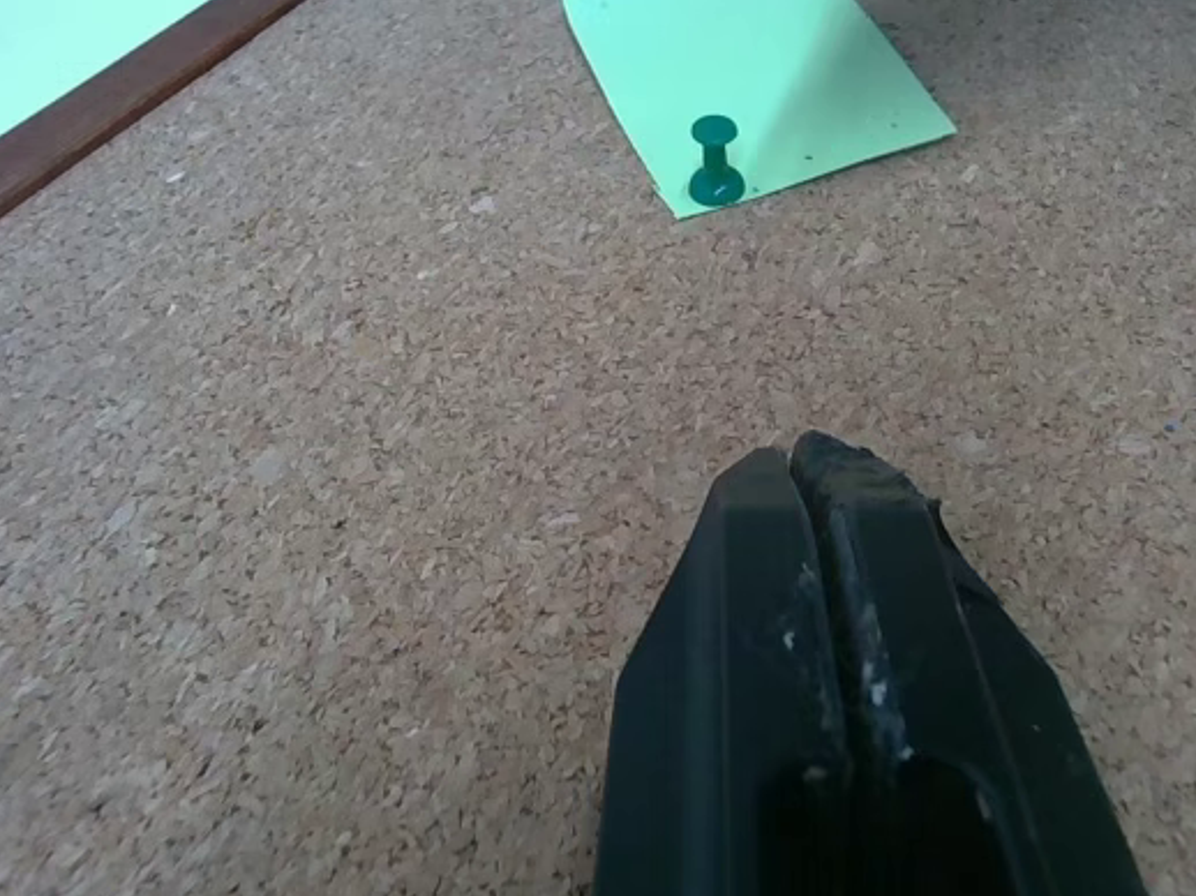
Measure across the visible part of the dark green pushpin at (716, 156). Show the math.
Real size ≈ 1.4 cm
Edges: (716, 116), (716, 206)
Size in the image = 206 - 116 = 90 px
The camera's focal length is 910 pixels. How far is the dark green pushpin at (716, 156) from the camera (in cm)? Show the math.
Distance from the camera = focal length × real size / size in the image = 910 × 1.4 / 90 = 14.2 cm
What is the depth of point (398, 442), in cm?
11.7
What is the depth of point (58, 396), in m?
0.126
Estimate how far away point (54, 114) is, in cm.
17.1
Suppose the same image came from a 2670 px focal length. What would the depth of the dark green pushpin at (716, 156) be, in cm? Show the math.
Distance from the camera = focal length × real size / size in the image = 2670 × 1.4 / 90 = 41.5 cm
